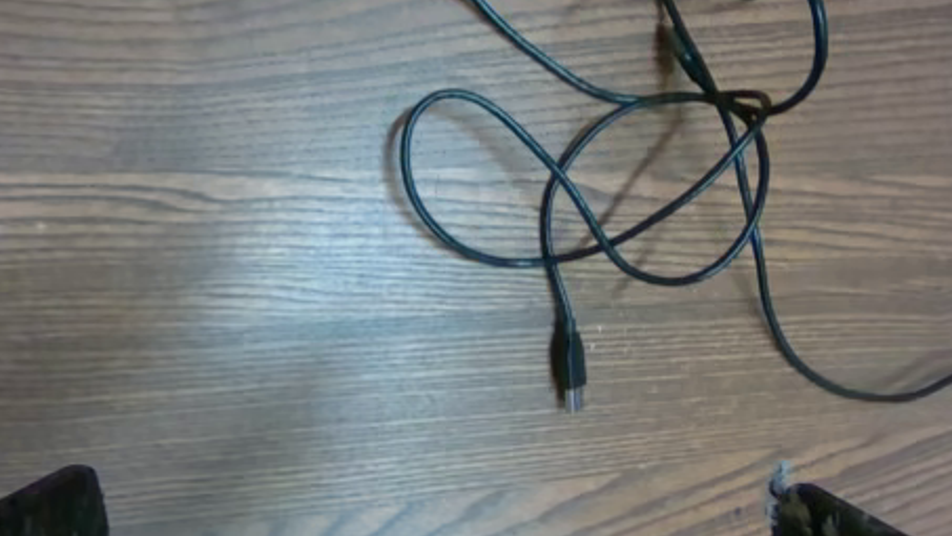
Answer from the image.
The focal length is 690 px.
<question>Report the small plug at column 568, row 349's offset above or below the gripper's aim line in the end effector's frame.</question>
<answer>12.4 cm down</answer>
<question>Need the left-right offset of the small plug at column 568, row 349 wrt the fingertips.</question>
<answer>6.3 cm right</answer>
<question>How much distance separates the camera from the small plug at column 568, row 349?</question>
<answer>around 35.8 cm</answer>
